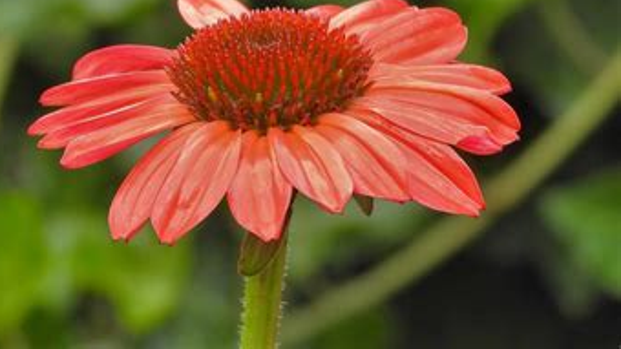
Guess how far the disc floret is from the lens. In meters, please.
0.476 meters
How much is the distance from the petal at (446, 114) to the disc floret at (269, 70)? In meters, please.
0.049 meters
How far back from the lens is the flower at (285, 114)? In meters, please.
0.462 meters
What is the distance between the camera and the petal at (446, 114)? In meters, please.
0.437 meters
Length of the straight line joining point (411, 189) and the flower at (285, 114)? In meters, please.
0.049 meters
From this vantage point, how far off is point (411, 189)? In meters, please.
0.418 meters
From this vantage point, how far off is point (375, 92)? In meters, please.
0.456 meters
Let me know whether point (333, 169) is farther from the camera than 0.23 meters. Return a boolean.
true
